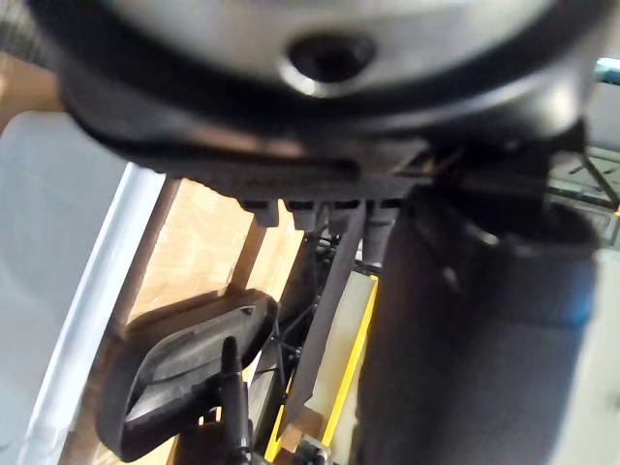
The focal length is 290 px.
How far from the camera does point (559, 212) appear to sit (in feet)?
0.153

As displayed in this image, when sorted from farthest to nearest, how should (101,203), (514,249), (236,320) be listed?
(236,320) → (101,203) → (514,249)

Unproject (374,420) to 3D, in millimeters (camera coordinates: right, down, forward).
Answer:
(11, 38, 65)

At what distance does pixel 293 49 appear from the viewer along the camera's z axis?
0.042 metres

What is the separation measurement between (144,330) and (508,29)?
13.46 inches

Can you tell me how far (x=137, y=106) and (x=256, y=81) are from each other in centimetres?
1.9

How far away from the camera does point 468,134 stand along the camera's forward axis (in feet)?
0.161

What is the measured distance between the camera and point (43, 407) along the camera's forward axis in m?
0.263

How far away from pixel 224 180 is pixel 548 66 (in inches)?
2.36

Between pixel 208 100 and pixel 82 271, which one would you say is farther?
pixel 82 271

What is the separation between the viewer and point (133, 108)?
0.047m

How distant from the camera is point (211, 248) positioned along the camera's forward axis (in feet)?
1.177

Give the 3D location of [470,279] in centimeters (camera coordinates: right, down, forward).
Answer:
(2.3, 0.5, 4.6)

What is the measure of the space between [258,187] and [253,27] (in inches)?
1.31

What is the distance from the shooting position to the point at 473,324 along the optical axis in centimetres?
4.6

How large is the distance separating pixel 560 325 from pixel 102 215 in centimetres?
31.4

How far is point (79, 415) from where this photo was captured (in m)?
0.285

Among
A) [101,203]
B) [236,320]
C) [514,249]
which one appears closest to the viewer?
[514,249]

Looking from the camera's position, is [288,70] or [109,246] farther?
[109,246]

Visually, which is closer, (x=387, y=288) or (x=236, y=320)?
(x=387, y=288)

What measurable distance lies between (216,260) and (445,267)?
1.196 feet

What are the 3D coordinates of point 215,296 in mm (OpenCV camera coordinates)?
(-152, 66, 403)

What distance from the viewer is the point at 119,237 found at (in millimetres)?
260
